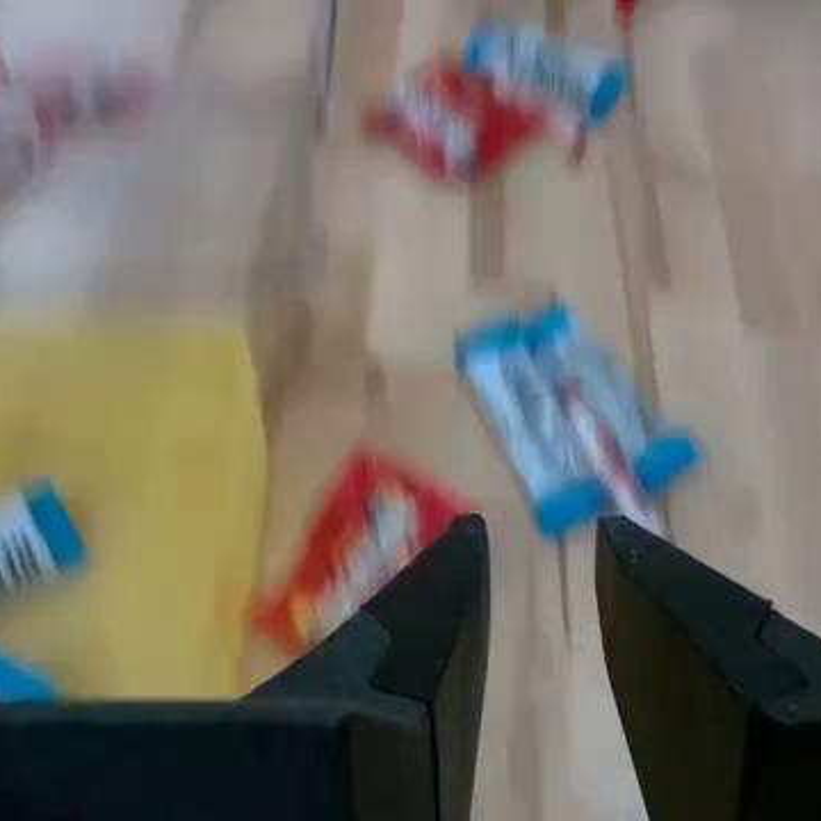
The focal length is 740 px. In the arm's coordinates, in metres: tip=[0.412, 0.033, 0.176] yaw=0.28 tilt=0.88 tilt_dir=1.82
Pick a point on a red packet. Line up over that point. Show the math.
Red packet: pixel (461, 128)
Where the gripper would land: (489, 725)
Offset right in the picture ~ -0.013 m
Offset up in the picture ~ 0.291 m
Picture right, in the arm's axes = (cos(yaw), sin(yaw)) = (cos(0.28), sin(0.28)) = (0.961, 0.276)
Picture up, in the arm's axes = (-sin(yaw), cos(yaw)) = (-0.276, 0.961)
Move = offset right * picture right + offset up * picture up = -0.013 * (0.961, 0.276) + 0.291 * (-0.276, 0.961) = (-0.093, 0.276) m
Target = tip + move = (0.412, 0.033) + (-0.093, 0.276) = (0.319, 0.309) m
Length of the move = sqrt((-0.093)**2 + 0.276**2) = 0.291 m
Lined up before moving (within 0.02 m)? 0.291 >= 0.02, so no
